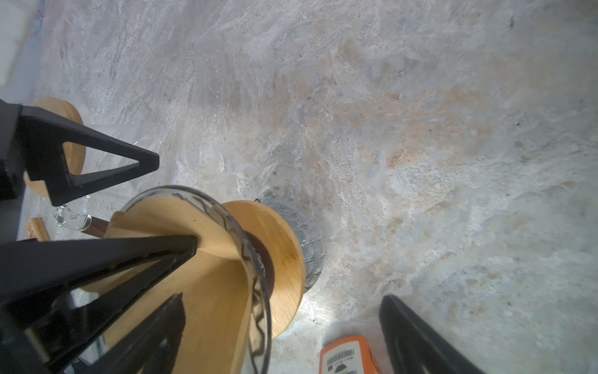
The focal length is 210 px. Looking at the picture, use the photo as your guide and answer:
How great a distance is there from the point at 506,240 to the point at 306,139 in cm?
21.0

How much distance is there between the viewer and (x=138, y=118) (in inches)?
13.80

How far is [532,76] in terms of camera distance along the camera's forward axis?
7.23 inches

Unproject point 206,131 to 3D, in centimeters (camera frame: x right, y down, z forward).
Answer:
(-11.0, -7.4, 30.2)

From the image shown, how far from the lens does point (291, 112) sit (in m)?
0.26

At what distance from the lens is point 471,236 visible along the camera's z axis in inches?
7.76

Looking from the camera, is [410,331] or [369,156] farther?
[369,156]

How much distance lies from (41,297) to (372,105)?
0.27 m

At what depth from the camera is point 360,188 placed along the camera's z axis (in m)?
0.23

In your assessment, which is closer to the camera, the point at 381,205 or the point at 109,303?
the point at 109,303

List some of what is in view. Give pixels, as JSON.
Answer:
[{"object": "glass dripper", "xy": [255, 259]}, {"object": "brown coffee filter", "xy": [213, 291]}]

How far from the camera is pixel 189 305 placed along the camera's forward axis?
13.6 cm

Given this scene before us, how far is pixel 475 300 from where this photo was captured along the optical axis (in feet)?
0.64

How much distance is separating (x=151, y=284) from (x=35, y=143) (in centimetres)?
11.7

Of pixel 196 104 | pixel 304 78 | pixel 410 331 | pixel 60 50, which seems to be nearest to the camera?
pixel 410 331

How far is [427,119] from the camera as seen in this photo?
210mm

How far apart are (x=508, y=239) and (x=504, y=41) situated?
0.550ft

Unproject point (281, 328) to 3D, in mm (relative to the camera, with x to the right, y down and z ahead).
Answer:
(-1, 93, 146)
